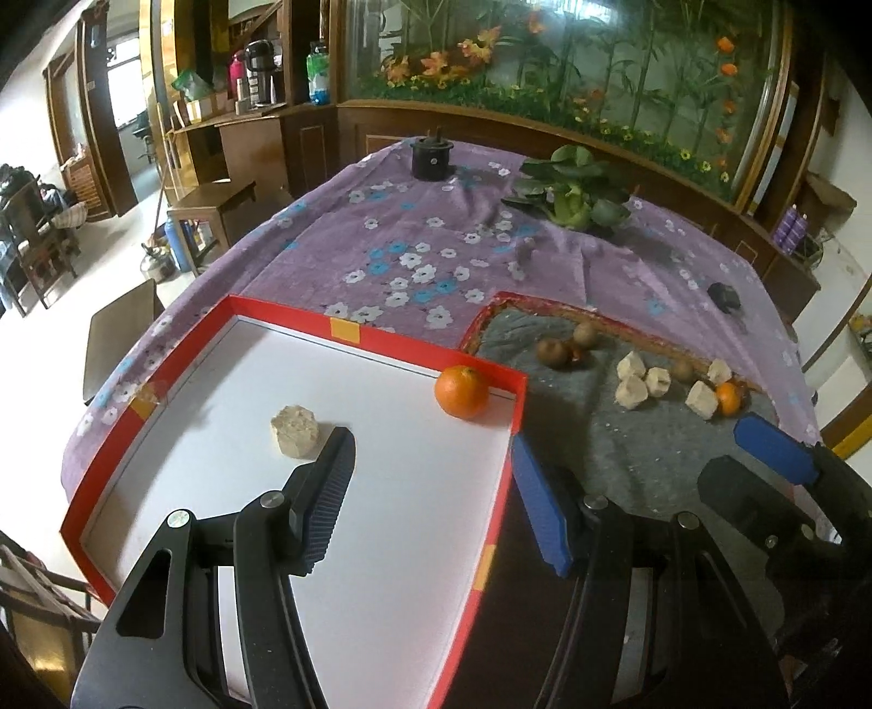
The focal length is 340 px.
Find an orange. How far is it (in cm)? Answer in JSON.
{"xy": [462, 391], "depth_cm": 20.2}
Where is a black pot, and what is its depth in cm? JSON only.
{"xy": [432, 158], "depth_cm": 45.6}
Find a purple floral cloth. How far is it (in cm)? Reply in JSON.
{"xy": [425, 257], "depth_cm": 35.0}
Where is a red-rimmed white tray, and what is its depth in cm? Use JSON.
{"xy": [382, 341], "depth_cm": 23.8}
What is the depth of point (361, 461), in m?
0.194
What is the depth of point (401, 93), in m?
1.049
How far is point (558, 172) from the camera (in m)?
0.359
